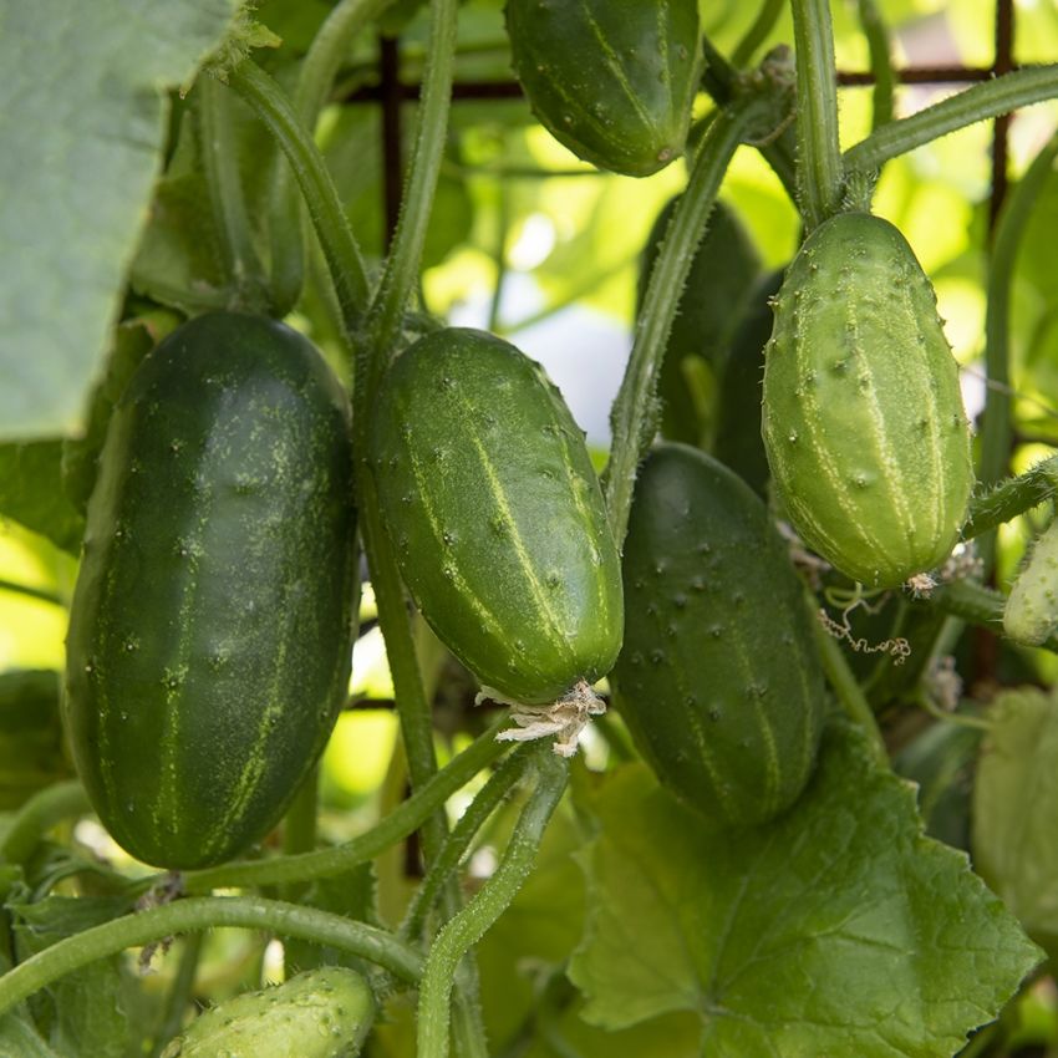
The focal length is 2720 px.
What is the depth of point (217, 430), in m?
0.558
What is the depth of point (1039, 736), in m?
0.675
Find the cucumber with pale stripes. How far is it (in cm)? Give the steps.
Pixel: (213, 593)
Edges: (176, 865), (250, 316)
Size in pixels = √((250 - 176)² + (865 - 316)²) = 554 px
True size ≈ 11.3 cm
Depth = focal length · true size / size in pixels = 2720 · 11.3 / 554 = 55.5 cm
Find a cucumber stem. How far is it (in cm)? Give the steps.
Pixel: (665, 304)
Edges: (616, 539), (736, 98)
Size in pixels = √((736 - 616)² + (539 - 98)²) = 457 px
True size ≈ 9.4 cm
Depth = focal length · true size / size in pixels = 2720 · 9.4 / 457 = 55.9 cm
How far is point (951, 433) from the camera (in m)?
0.490
